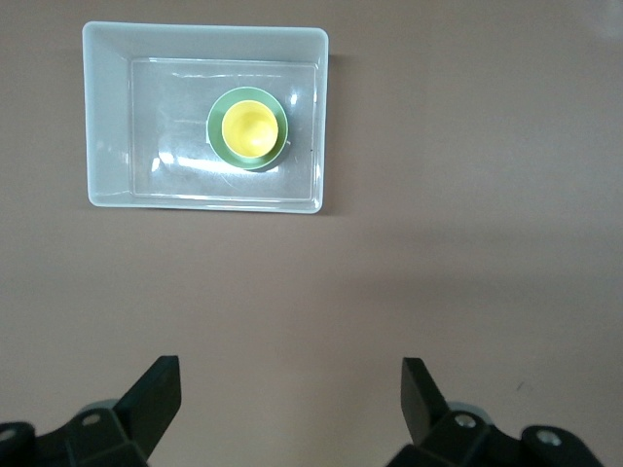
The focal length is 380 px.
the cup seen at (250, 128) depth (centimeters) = 56.5
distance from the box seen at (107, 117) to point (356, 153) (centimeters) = 37.4
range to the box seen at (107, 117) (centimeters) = 54.3
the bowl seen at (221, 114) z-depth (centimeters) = 57.2
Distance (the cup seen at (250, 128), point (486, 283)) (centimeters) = 45.4
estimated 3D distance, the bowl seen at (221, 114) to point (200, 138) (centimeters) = 5.7
